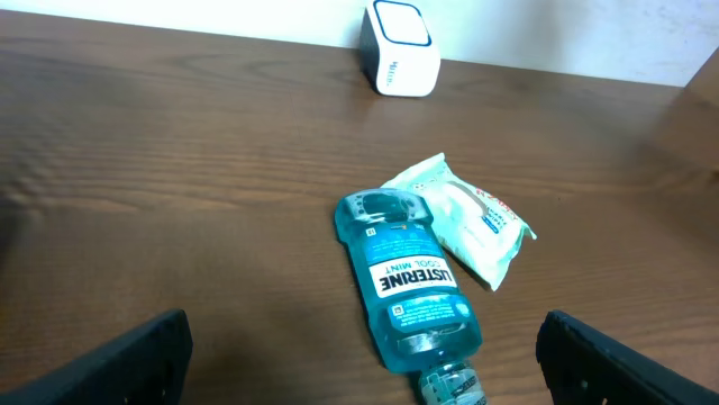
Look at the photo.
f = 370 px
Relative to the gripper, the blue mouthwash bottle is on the right.
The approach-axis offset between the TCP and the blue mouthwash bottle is 9.3 centimetres.
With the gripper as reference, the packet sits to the right.
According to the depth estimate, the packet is 28.6 centimetres from the camera.
